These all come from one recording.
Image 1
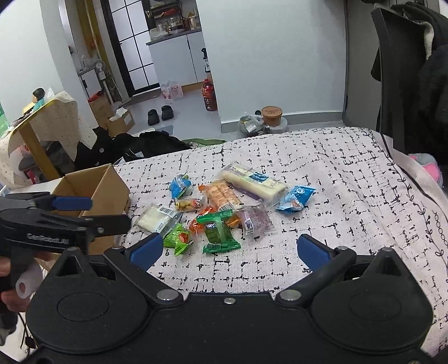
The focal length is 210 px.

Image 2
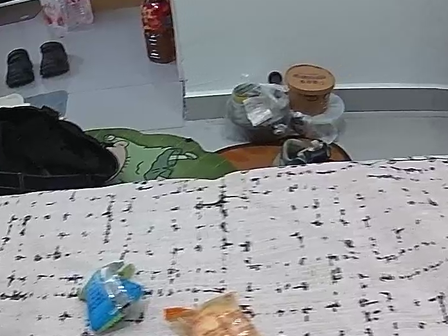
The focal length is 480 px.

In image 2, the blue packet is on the left.
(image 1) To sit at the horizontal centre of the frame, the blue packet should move left.
